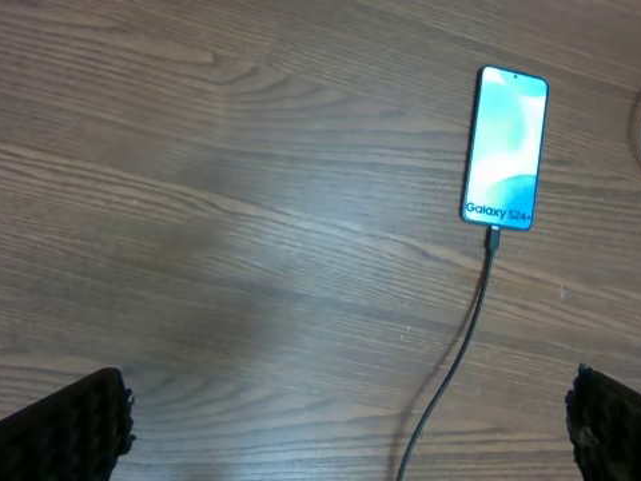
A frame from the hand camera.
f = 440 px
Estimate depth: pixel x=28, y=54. 37.0 cm
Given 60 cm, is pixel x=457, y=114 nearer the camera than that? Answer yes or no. yes
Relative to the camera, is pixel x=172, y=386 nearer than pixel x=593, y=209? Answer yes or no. yes
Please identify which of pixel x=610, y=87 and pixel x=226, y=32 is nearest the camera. pixel x=226, y=32
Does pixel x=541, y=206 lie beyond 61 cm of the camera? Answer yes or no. no
